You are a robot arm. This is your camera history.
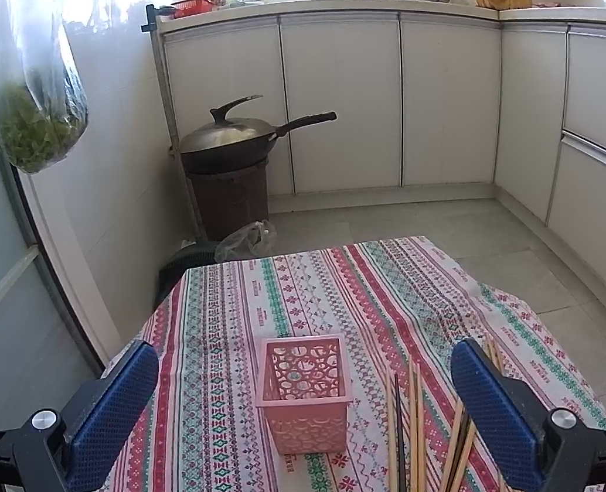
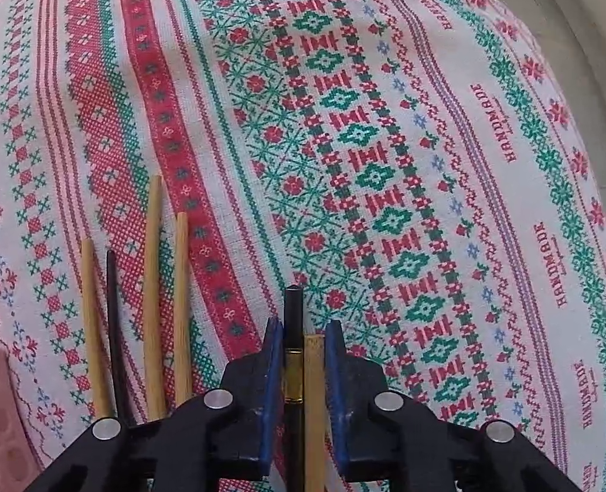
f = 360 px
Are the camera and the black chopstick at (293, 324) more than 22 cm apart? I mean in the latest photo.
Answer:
no
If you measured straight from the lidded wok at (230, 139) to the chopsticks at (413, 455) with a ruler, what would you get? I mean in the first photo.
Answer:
around 85.6 cm
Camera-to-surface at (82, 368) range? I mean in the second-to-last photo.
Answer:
around 43.4 cm
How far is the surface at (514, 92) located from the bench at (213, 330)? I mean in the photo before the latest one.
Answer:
around 122.8 cm
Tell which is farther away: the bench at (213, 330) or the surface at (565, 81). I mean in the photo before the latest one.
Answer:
the surface at (565, 81)
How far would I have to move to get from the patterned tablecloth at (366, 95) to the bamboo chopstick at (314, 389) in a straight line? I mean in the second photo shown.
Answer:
around 9.7 cm
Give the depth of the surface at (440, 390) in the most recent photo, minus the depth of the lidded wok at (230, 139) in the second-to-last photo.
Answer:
-82.1 cm
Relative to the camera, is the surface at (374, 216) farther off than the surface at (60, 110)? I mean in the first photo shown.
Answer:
yes
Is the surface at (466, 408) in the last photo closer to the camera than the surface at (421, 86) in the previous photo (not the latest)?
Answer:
yes
